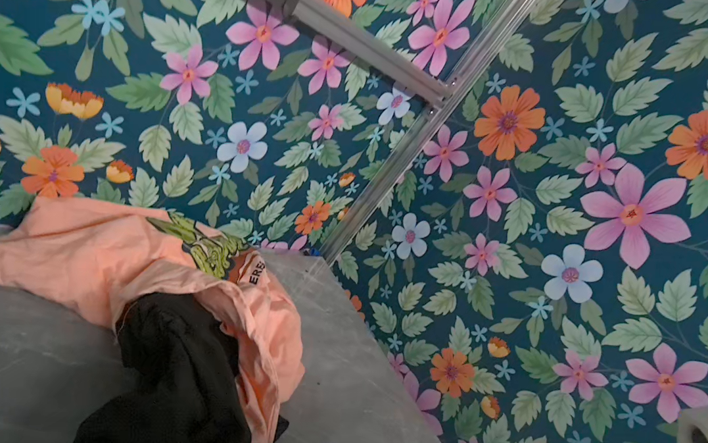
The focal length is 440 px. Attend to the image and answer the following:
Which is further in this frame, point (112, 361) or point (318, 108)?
point (318, 108)

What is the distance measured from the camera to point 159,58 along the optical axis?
0.544m

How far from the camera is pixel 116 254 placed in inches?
21.46

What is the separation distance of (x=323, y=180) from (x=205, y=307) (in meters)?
0.411

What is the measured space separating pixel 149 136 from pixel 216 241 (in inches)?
6.77

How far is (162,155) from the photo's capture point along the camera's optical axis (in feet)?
2.054

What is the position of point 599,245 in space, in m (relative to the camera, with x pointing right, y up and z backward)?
(0.380, -0.041, -0.726)

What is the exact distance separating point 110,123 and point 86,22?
0.383 feet

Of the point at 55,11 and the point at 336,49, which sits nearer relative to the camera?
the point at 55,11

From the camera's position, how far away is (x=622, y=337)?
0.693m

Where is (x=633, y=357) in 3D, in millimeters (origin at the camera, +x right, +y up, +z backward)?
(417, -196, -681)

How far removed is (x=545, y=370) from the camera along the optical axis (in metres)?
0.751

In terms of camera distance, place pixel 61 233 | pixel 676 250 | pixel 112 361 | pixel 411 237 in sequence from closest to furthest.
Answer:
pixel 112 361 → pixel 61 233 → pixel 676 250 → pixel 411 237

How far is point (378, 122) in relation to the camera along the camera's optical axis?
858mm

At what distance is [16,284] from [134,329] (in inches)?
5.99

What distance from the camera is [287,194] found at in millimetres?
842

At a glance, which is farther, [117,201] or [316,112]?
[316,112]

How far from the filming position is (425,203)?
0.919 meters

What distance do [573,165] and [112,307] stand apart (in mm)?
715

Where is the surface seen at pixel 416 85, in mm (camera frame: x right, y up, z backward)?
(102, 214, -810)

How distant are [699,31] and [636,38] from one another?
2.90 inches

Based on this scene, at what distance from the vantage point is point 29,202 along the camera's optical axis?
0.547m

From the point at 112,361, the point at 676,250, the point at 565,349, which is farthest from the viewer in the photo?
the point at 565,349
